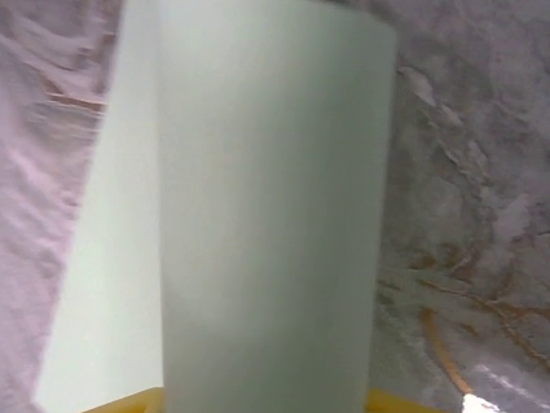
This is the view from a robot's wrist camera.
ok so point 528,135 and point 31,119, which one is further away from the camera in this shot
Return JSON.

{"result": "point 31,119"}

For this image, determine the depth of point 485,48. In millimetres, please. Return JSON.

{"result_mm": 100}

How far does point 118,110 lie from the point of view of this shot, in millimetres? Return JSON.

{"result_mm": 151}

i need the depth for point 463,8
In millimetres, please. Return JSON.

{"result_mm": 101}

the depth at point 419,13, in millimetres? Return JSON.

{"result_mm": 105}

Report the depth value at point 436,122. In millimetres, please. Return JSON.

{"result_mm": 106}

